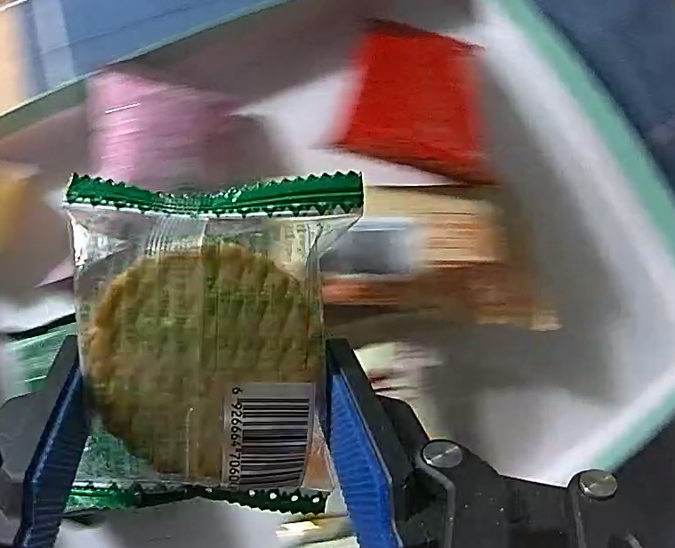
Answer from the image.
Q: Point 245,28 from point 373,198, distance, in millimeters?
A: 106 millimeters
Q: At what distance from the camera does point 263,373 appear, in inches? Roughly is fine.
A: 4 inches
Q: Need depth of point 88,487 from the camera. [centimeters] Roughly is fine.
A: 10 centimeters
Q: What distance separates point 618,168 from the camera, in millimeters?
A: 229 millimeters
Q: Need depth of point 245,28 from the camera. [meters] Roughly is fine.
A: 0.22 meters
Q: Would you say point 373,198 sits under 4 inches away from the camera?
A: No
